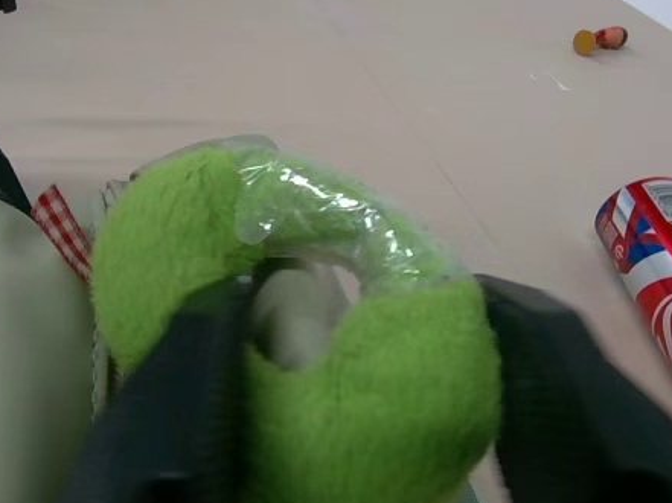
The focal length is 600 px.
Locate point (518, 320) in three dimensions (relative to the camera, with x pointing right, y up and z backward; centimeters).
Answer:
(2.3, -0.9, -8.0)

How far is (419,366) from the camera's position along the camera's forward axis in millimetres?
77

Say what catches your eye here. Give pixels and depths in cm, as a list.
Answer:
- keychain [323, 357]: 8.1 cm

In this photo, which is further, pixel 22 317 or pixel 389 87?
pixel 389 87

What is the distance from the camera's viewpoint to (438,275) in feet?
0.29

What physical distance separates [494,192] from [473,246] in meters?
0.06

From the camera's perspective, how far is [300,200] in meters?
0.10

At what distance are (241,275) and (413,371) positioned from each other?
35mm

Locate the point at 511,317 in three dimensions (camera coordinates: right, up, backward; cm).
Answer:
(2.3, -0.9, -8.1)

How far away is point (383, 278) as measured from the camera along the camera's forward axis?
0.297 ft

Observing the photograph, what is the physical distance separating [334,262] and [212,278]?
0.02 metres

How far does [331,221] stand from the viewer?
0.10 metres

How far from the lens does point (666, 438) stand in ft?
0.22

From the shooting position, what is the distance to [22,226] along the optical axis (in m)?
0.12

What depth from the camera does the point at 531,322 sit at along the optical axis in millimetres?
78

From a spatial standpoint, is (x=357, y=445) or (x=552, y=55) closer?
(x=357, y=445)

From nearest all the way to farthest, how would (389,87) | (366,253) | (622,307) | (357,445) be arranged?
(357,445), (366,253), (622,307), (389,87)

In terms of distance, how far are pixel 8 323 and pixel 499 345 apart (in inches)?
3.27
